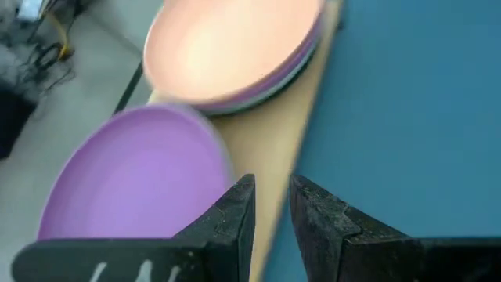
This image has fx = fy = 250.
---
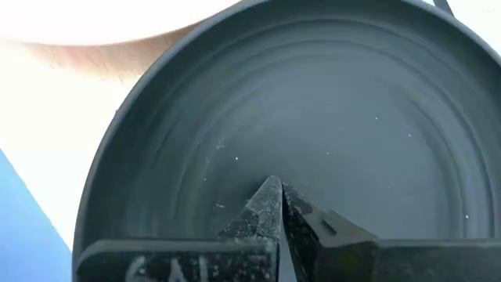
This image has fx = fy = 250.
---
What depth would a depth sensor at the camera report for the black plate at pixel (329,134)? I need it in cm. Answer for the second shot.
12.0

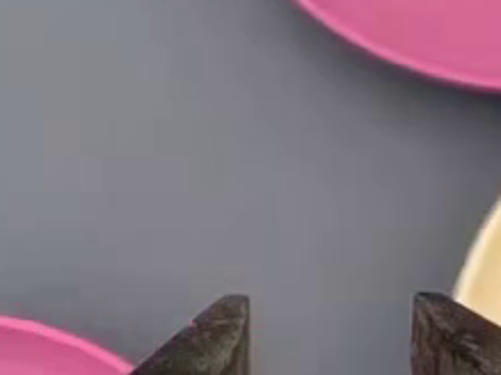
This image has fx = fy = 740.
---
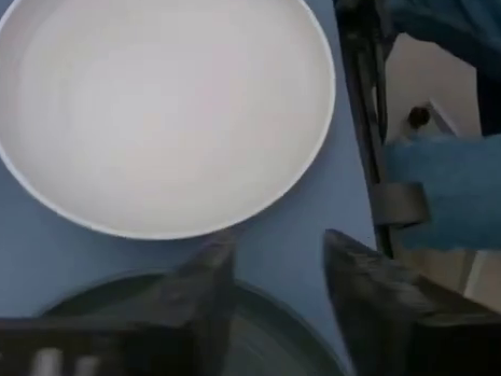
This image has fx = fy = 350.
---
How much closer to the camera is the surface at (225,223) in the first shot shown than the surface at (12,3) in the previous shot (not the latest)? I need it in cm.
20.5

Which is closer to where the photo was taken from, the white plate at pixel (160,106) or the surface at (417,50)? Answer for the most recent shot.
white plate at pixel (160,106)

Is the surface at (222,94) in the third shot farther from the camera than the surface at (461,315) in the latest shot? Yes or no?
yes

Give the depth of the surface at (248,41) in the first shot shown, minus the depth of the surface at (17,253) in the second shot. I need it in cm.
10.5

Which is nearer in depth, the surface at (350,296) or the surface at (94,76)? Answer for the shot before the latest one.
surface at (350,296)

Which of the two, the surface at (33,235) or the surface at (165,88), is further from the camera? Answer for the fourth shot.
surface at (165,88)

